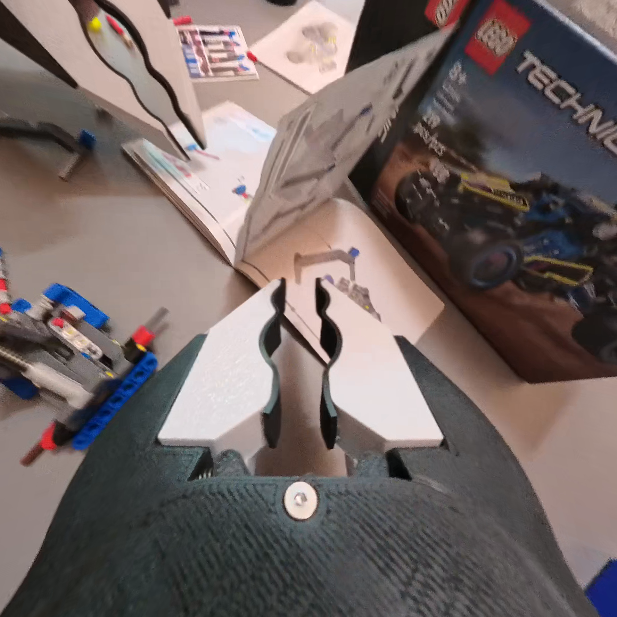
I'd like the distance from the camera to the booklet seen at (328, 145). Reply in plain English. Answer: The camera depth at the booklet seen at (328, 145) is 145 millimeters.
Quick one: the surface at (357, 443) nearer the lens than the surface at (258, 461)? Reply YES or NO. Answer: YES
How far does the surface at (199, 177) lie from the point of view of this shot? Reply in plain English. Answer: The picture puts the surface at (199, 177) at a depth of 210 millimeters.
How far away from the viewer does the surface at (554, 322) sit? Reply in plain English. Answer: In this image, the depth of the surface at (554, 322) is roughly 171 millimeters.
Is the surface at (42, 76) nearer the camera than the surface at (21, 506), or is it the reverse? Reply in plain English. Answer: Comparing how far the surface at (42, 76) and the surface at (21, 506) are from the camera, the nearer is the surface at (21, 506).
is the surface at (489, 57) closer than 60 millimeters to the camera
Reply YES or NO. Answer: NO
